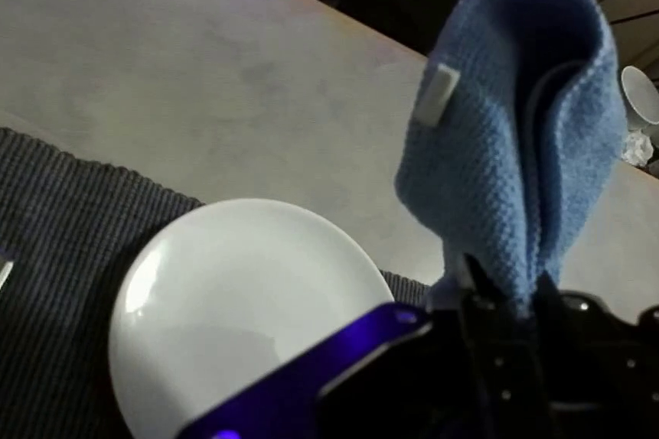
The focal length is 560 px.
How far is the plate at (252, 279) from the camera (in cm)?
24.8
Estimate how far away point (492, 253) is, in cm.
13.7
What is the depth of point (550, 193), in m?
0.141
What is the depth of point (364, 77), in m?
0.378
